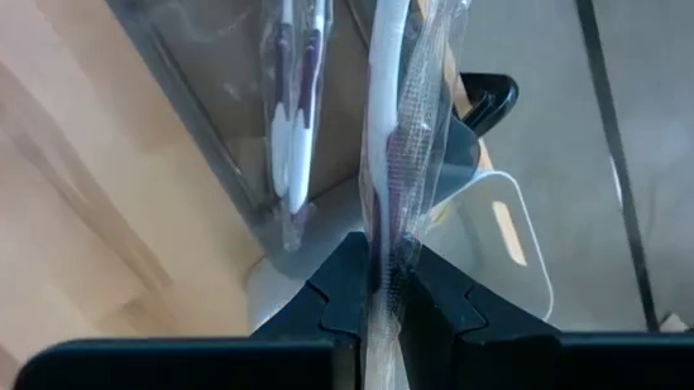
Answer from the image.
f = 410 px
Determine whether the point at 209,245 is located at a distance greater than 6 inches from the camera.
yes
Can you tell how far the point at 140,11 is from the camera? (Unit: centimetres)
23.3 centimetres
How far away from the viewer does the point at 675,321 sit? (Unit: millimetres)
2179 millimetres
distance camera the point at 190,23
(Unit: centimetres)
24.3 centimetres
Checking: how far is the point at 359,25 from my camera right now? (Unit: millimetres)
276 millimetres
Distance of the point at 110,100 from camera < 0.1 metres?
no
